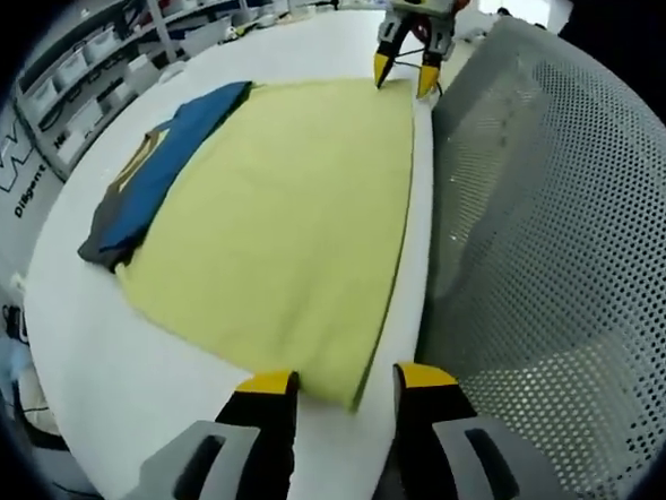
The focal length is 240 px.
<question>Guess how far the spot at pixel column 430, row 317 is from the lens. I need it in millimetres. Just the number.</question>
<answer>143</answer>
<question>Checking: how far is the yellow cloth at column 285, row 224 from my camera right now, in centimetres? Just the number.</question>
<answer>17.1</answer>
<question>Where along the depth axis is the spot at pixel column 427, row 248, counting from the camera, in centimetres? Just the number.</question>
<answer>15.4</answer>
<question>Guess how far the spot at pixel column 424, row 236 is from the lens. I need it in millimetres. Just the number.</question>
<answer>157</answer>
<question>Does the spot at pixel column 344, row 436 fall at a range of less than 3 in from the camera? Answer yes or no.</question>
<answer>no</answer>
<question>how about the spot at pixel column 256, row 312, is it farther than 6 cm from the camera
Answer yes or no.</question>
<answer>yes</answer>
